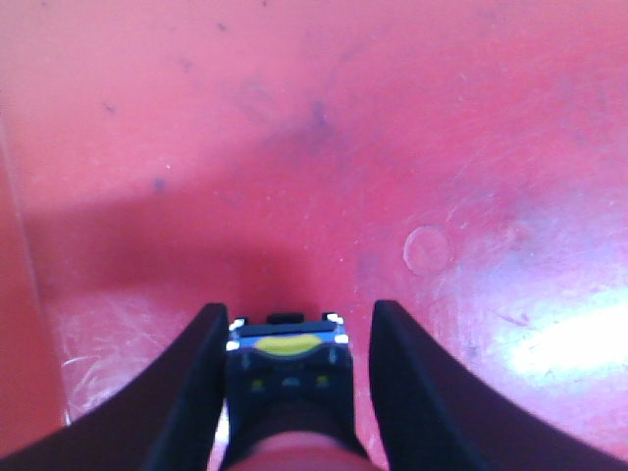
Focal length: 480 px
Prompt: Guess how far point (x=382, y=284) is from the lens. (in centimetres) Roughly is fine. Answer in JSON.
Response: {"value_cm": 16}

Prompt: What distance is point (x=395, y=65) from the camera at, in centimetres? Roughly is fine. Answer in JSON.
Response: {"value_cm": 16}

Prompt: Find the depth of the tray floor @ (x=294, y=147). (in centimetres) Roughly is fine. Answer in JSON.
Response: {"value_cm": 16}

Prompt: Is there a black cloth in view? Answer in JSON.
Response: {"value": false}

